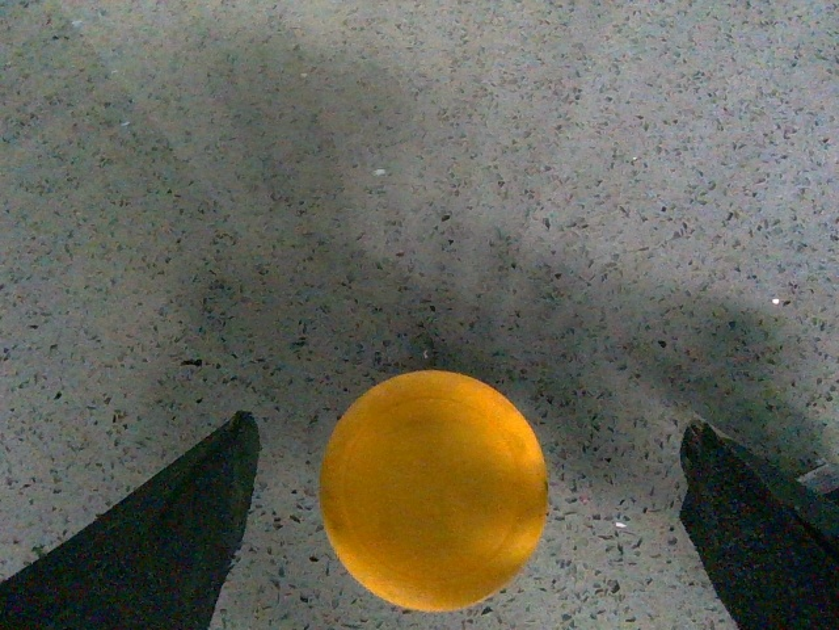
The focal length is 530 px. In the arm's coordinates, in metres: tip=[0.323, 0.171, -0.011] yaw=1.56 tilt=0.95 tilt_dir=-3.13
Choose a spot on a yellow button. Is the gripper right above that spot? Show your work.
Yellow button: at (434, 490)
Where the gripper would land: (465, 432)
Error right in the picture: about -0.007 m
Error up in the picture: about -0.012 m
Picture right, in the arm's axes = (cos(yaw), sin(yaw)) = (cos(1.56), sin(1.56)) = (0.011, 1.000)
Picture up, in the arm's axes = (-sin(yaw), cos(yaw)) = (-1.000, 0.011)
Move = error right * picture right + error up * picture up = -0.007 * (0.011, 1.000) + (-0.012) * (-1.000, 0.011) = (0.012, -0.007) m
Target = tip + move = (0.323, 0.171) + (0.012, -0.007) = (0.335, 0.164) m
Length of the move = sqrt(0.012^2 + (-0.007)^2) = 0.014 m
Lined up (within 0.02 m)? 0.014 < 0.02, so yes
